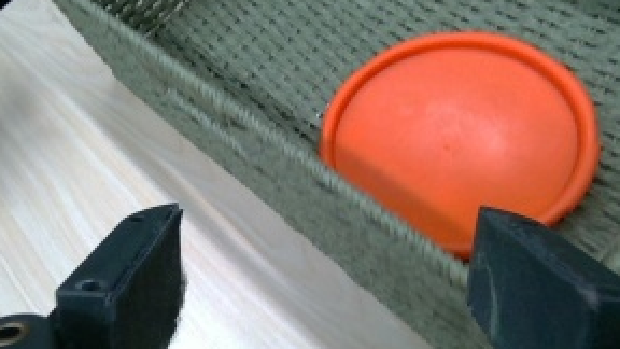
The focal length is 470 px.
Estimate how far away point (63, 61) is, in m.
0.46
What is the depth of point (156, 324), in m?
0.08
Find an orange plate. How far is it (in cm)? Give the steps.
Location: (457, 136)
Endpoints: (371, 62), (571, 208)
Span in the image = sqrt((571 - 371)**2 + (208 - 62)**2) = 248 px
True span ~ 14.4 cm
Distance from the camera = focal length * true span / span in the image = 470 * 14.4 / 248 = 27.3 cm
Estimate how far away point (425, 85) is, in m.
0.29
